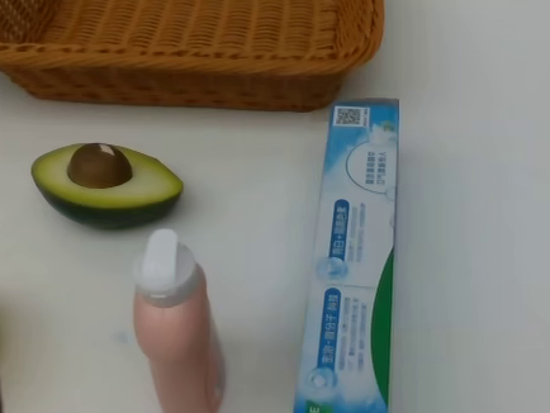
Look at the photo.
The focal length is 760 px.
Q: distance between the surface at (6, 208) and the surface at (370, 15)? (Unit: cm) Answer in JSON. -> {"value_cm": 27.4}
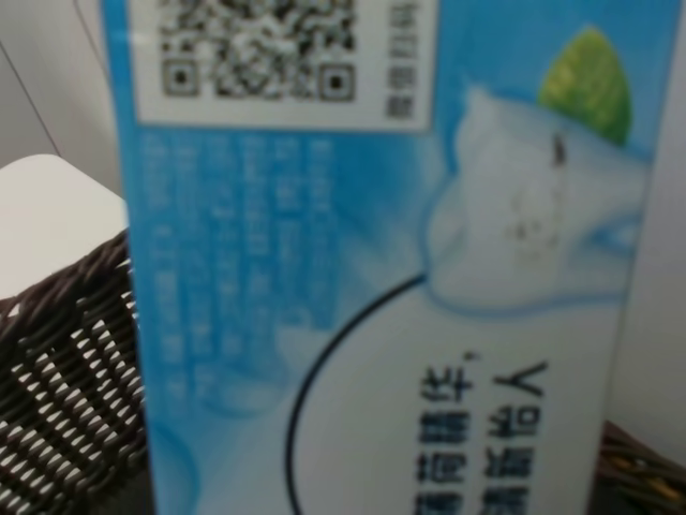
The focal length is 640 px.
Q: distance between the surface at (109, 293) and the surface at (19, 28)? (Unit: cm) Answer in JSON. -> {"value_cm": 39.4}
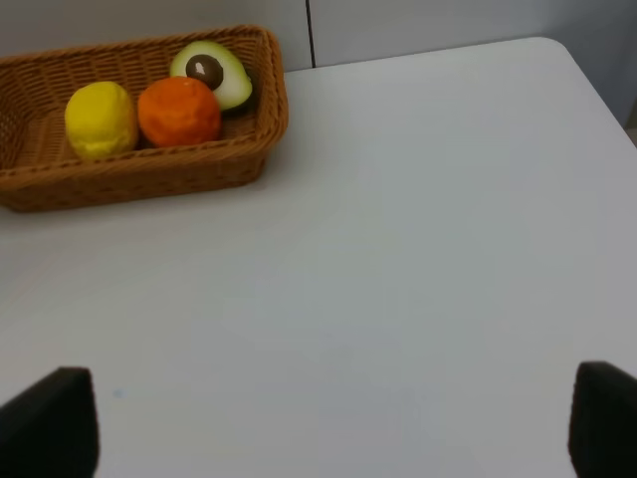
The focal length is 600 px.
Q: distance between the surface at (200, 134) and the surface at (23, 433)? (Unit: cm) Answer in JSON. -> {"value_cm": 45.8}
